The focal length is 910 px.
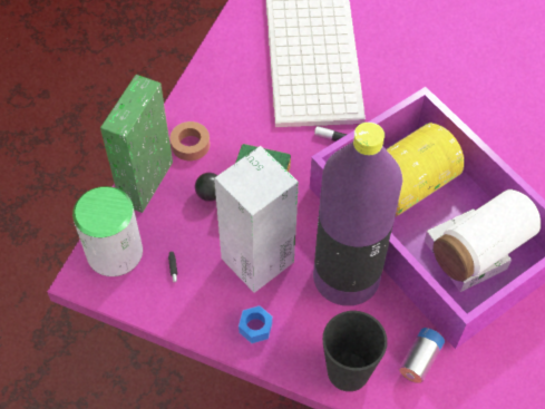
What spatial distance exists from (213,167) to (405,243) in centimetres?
28.9

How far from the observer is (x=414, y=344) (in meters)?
1.12

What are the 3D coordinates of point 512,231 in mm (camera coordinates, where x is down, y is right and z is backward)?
(33, 297, -1133)

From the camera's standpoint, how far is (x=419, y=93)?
1.26 metres

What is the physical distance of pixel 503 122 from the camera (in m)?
1.33

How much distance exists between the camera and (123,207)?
3.680 ft

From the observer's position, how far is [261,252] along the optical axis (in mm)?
1108

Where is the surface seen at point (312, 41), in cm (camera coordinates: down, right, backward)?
(-24.8, 6.1, -139.5)

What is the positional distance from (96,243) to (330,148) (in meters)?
0.33

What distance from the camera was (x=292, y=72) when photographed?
4.456 ft

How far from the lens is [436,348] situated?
3.652 ft

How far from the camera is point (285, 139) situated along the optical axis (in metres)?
1.31

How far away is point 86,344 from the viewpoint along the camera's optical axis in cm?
201.0

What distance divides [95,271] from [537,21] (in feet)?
2.58

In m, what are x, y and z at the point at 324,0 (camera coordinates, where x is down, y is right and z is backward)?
(-0.320, 0.082, -1.437)

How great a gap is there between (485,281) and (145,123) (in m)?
0.48
